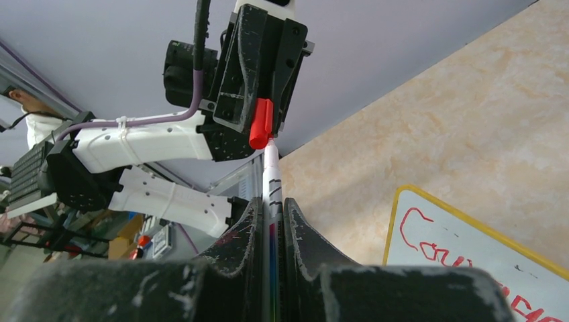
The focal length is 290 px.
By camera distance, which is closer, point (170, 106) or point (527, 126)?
point (527, 126)

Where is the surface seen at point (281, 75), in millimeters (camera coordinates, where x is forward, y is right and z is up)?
(224, -3, 68)

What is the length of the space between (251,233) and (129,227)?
264.7 centimetres

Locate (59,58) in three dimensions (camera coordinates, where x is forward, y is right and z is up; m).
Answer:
(0.614, -0.484, 0.224)

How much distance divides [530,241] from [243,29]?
438 mm

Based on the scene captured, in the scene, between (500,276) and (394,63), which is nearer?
(500,276)

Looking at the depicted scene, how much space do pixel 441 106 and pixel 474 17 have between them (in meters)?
0.253

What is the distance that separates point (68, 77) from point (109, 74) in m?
0.092

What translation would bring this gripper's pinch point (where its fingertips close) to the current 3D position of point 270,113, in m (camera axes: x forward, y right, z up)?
(0.041, -0.005, 0.053)

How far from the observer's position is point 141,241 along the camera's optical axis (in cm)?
93.1

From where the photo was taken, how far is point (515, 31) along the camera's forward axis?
57.5 cm

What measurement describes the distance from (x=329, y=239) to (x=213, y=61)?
1.305ft

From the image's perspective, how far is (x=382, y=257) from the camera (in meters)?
0.483

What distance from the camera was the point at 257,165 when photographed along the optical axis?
0.843m

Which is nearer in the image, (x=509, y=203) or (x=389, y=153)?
(x=509, y=203)

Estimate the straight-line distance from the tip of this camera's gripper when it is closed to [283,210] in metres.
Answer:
0.031

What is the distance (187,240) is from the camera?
2.726 feet

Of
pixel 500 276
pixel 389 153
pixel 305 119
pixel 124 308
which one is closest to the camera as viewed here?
pixel 124 308

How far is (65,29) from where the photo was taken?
0.575m

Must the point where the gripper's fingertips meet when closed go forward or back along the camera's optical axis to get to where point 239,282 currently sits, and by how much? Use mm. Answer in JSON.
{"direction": "back", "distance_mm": 106}

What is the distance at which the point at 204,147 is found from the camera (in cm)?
38.5

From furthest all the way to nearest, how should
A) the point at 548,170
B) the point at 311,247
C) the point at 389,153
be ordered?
the point at 389,153 > the point at 548,170 > the point at 311,247

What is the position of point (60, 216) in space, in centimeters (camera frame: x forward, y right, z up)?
(262.5, -206.1, -48.7)

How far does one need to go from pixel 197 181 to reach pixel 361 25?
0.635m

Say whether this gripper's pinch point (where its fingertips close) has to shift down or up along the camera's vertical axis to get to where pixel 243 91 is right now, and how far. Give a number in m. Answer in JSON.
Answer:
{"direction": "up", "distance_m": 0.080}

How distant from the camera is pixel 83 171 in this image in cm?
39.5

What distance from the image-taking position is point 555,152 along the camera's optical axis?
41.7 centimetres
